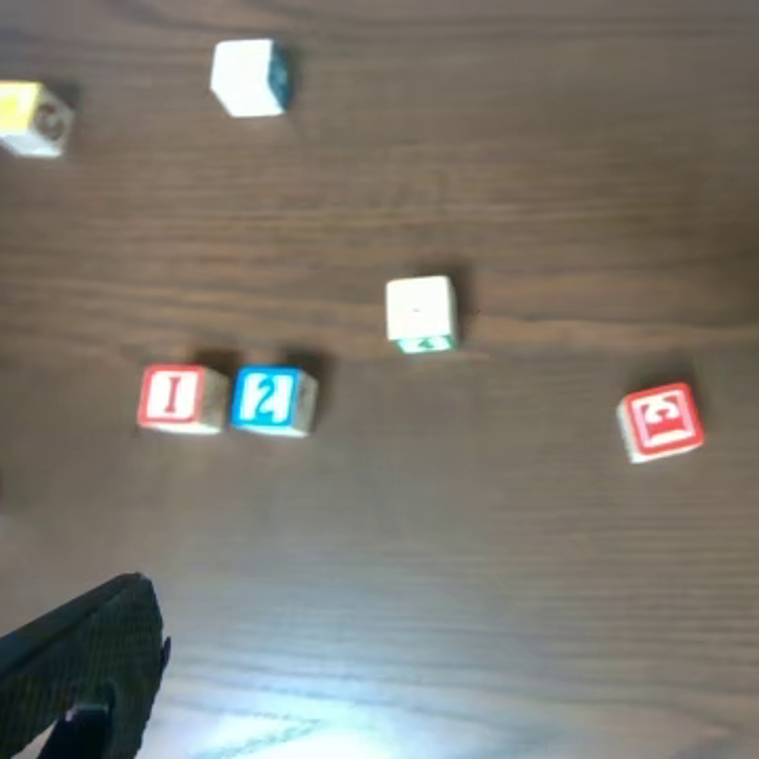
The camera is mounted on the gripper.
how much further forward from the gripper tips to the blue-marked cube seen at [275, 388]
(Unit: inches) Just the number.
Answer: 8.9
The blue-marked cube seen at [275, 388], left or right of the fingertips, and how much (inches)?
Answer: 4.0 to the left
If the gripper were to line up with the red-faced cube seen at [660, 418], would it shift left or right?
Answer: right
Would moving the gripper 17 inches in its pointing direction leave it still before the red-faced cube seen at [660, 418]?
Answer: No.
